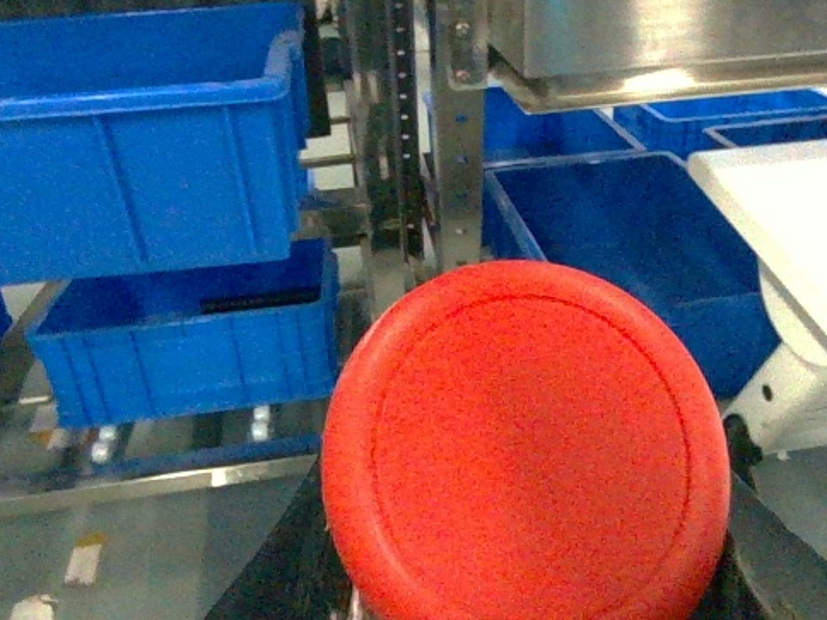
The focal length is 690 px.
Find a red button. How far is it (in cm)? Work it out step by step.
Location: (527, 441)
Endpoints: (323, 439), (725, 439)
Apparent size = 725 - 323 = 402 px
Actual size ≈ 4.0 cm
Depth = focal length · actual size / apparent size = 690 · 4.0 / 402 = 6.9 cm
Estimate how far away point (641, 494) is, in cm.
6.6
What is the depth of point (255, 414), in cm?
100.3
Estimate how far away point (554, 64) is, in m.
0.57
